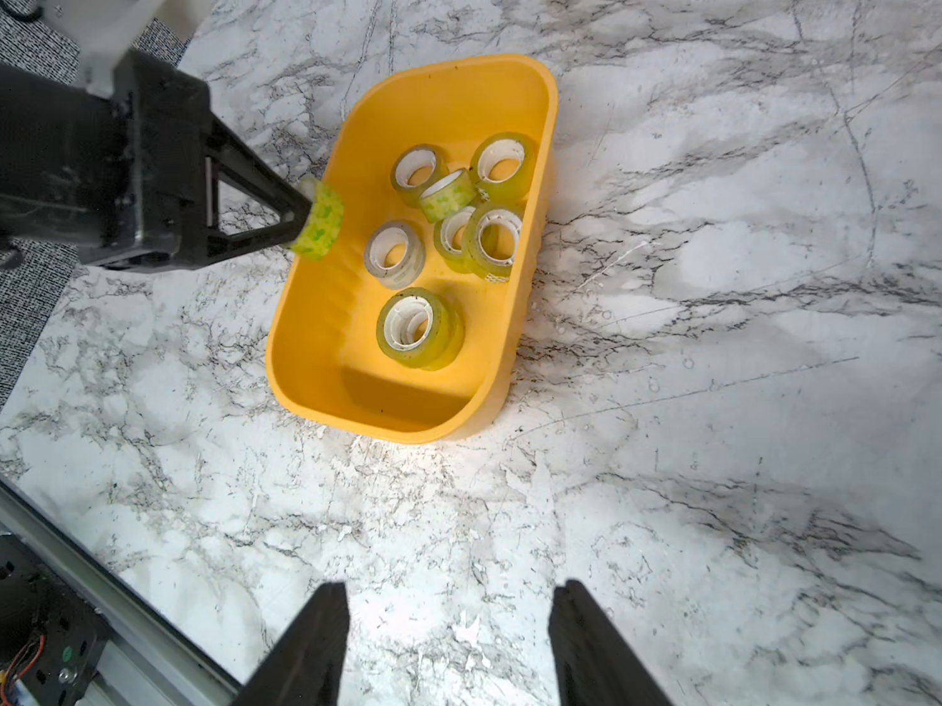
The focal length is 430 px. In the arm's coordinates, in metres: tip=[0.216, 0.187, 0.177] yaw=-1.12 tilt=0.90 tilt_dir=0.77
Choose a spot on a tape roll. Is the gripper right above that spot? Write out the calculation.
Tape roll: pixel (398, 275)
Where the gripper would land: (561, 577)
Gap right in the picture: about -0.102 m
Gap up in the picture: about 0.194 m
Picture right, in the arm's axes = (cos(yaw), sin(yaw)) = (cos(-1.12), sin(-1.12)) = (0.436, -0.900)
Picture up, in the arm's axes = (-sin(yaw), cos(yaw)) = (0.900, 0.436)
Move = gap right * picture right + gap up * picture up = -0.102 * (0.436, -0.900) + 0.194 * (0.900, 0.436) = (0.130, 0.176) m
Target = tip + move = (0.216, 0.187) + (0.130, 0.176) = (0.346, 0.363) m
Distance to move = sqrt(0.130^2 + 0.176^2) = 0.219 m
Lined up (within 0.02 m)? 0.219 >= 0.02, so no
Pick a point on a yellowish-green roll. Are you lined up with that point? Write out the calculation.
Yellowish-green roll: pixel (453, 191)
Where the gripper would land: (561, 577)
Gap right in the picture: about -0.049 m
Gap up in the picture: about 0.236 m
Picture right, in the arm's axes = (cos(yaw), sin(yaw)) = (cos(-1.12), sin(-1.12)) = (0.436, -0.900)
Picture up, in the arm's axes = (-sin(yaw), cos(yaw)) = (0.900, 0.436)
Move = gap right * picture right + gap up * picture up = -0.049 * (0.436, -0.900) + 0.236 * (0.900, 0.436) = (0.191, 0.147) m
Target = tip + move = (0.216, 0.187) + (0.191, 0.147) = (0.407, 0.334) m
Distance to move = sqrt(0.191^2 + 0.147^2) = 0.241 m
Lined up (within 0.02 m)? 0.241 >= 0.02, so no
